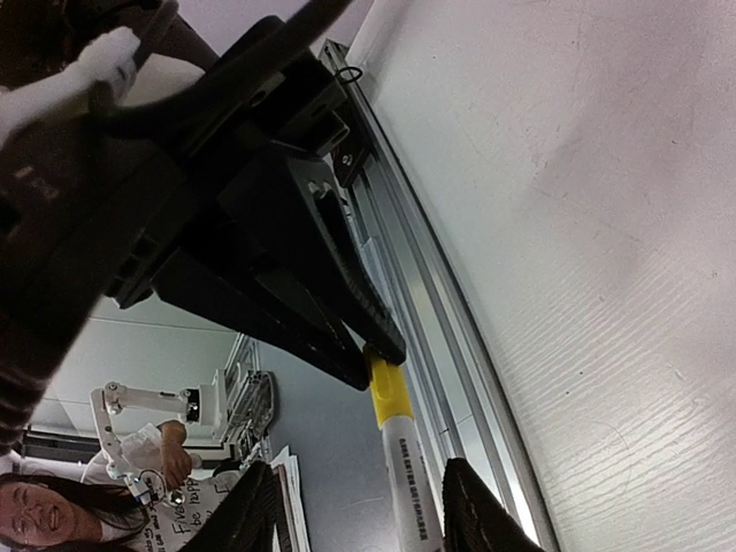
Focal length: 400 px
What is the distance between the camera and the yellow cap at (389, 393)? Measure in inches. Approx. 4.7 in.
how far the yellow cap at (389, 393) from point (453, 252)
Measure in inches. Approx. 8.3 in.
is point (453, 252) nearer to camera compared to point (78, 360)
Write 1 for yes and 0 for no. 1
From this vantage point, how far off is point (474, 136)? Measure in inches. Approx. 11.8 in.
